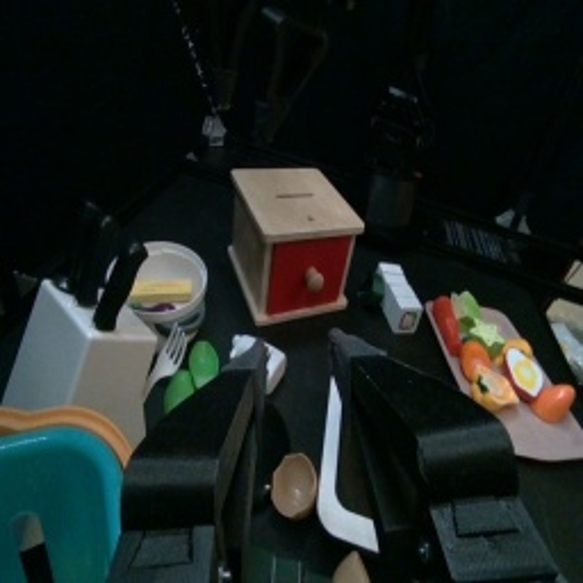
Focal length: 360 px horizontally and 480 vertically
Query: Quick sanity check: the point at x=527, y=142 more than 60 inches out from the camera?
1) Yes
2) No
Result: 2)
Query: Quick sanity check: the point at x=103, y=137 more than 10 inches out from the camera?
1) No
2) Yes
Result: 2)
Query: Quick sanity check: the point at x=83, y=85 more than 10 inches out from the camera?
1) No
2) Yes
Result: 2)
Query: Quick sanity check: the point at x=142, y=178 more than 40 inches out from the camera?
1) Yes
2) No
Result: 2)
